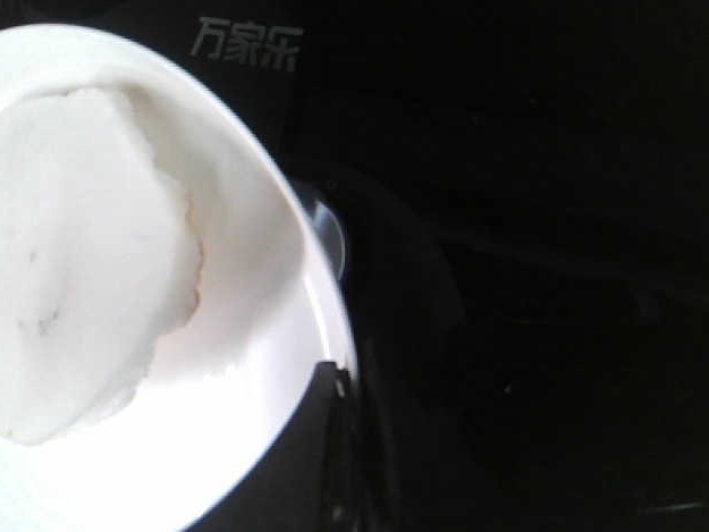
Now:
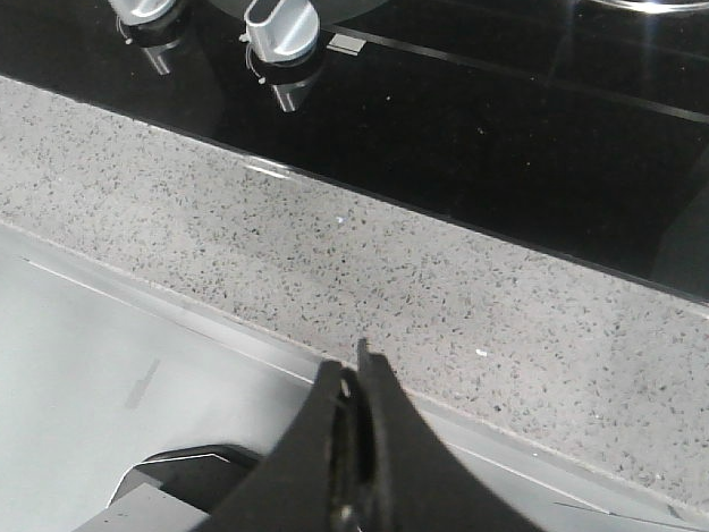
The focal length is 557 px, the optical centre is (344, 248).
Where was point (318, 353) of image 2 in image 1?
out of view
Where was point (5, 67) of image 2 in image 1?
out of view
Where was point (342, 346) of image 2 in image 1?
out of view
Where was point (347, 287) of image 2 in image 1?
out of view
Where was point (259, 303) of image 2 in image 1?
out of view
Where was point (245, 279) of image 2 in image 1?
out of view
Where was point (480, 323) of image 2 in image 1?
out of view
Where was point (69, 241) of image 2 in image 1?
out of view
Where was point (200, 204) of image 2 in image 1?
out of view
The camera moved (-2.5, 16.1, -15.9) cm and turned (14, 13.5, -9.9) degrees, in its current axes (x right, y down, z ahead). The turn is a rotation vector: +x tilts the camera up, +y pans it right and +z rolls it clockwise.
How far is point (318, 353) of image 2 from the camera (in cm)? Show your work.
Match in image 1: out of view, so can't triangulate
Estimated depth ≈ 26.4 cm
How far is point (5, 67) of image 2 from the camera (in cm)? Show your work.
Match in image 1: out of view, so can't triangulate
Estimated depth ≈ 35.3 cm
